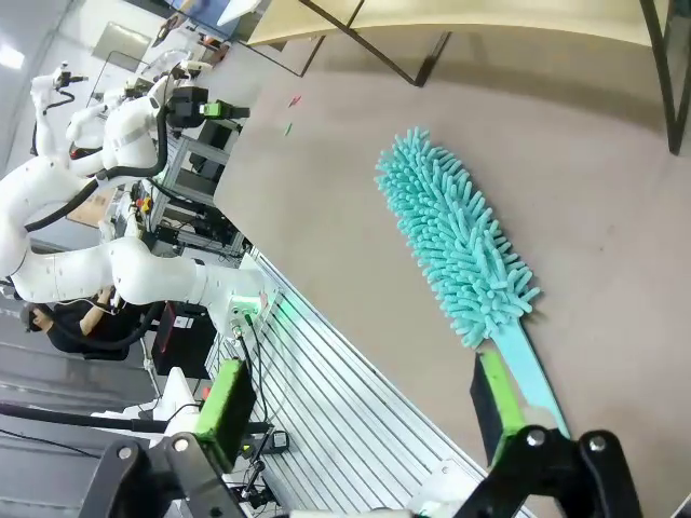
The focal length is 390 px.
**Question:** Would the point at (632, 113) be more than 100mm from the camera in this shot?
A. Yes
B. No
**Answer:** A

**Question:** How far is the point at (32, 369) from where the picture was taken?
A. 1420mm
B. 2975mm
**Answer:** B

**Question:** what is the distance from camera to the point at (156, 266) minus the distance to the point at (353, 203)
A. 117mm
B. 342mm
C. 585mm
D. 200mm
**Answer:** D

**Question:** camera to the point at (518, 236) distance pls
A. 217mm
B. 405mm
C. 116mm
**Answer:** B

